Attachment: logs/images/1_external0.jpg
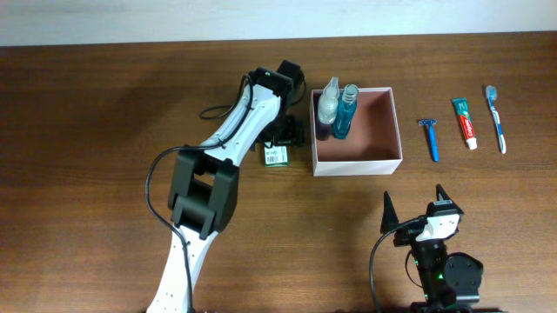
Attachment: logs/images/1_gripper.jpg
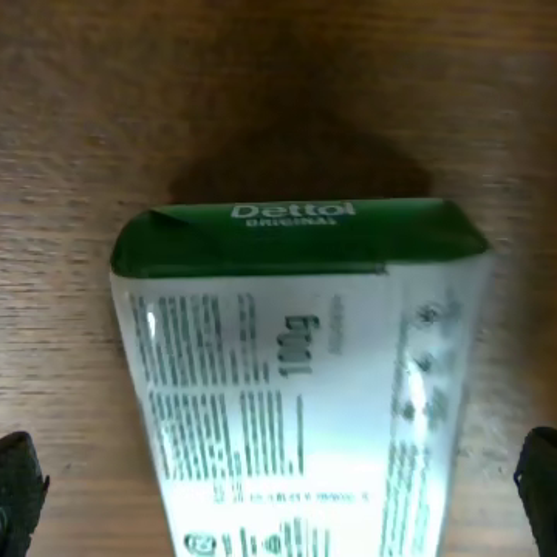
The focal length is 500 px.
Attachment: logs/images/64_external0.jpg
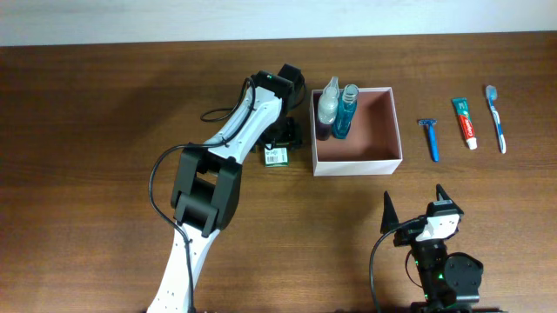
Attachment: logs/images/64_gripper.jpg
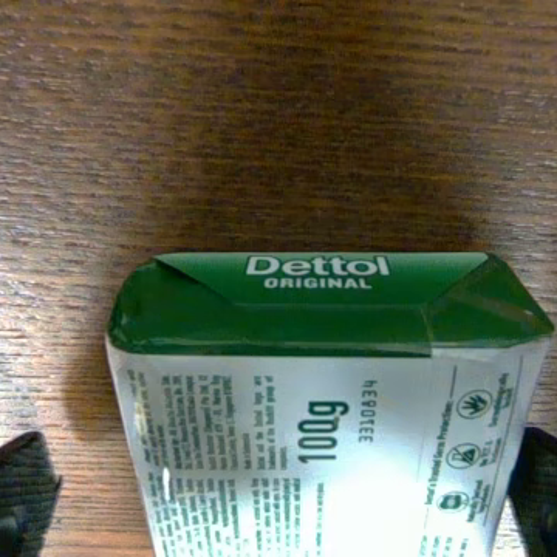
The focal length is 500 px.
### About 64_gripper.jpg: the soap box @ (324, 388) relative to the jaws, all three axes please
right by 6 mm, up by 34 mm, back by 22 mm

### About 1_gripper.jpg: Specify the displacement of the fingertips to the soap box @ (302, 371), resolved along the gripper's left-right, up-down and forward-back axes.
right by 3 mm, up by 26 mm, back by 9 mm

